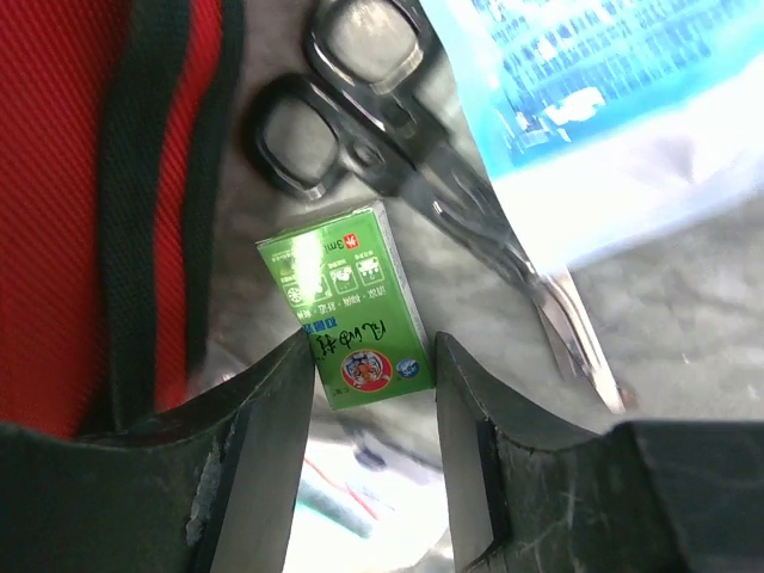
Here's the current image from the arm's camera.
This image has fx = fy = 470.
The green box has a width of 3.2 cm.
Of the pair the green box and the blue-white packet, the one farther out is the green box.
